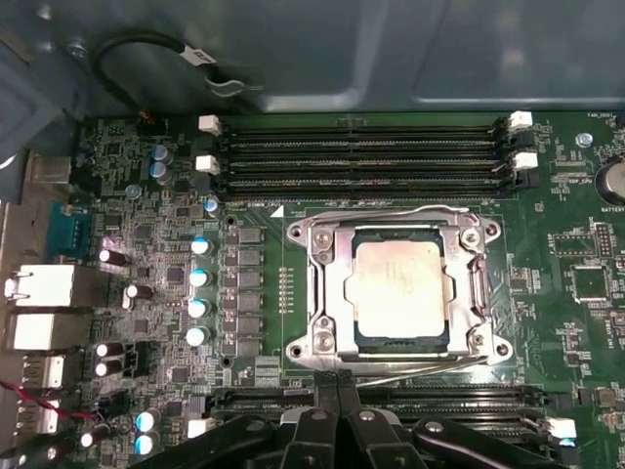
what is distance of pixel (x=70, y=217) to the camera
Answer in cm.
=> 18 cm
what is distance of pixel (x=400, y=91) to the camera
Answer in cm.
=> 18 cm
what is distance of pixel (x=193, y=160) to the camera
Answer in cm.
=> 20 cm
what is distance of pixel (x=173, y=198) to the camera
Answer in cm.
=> 19 cm
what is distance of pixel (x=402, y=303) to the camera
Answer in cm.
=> 17 cm
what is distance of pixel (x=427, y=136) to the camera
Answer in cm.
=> 19 cm
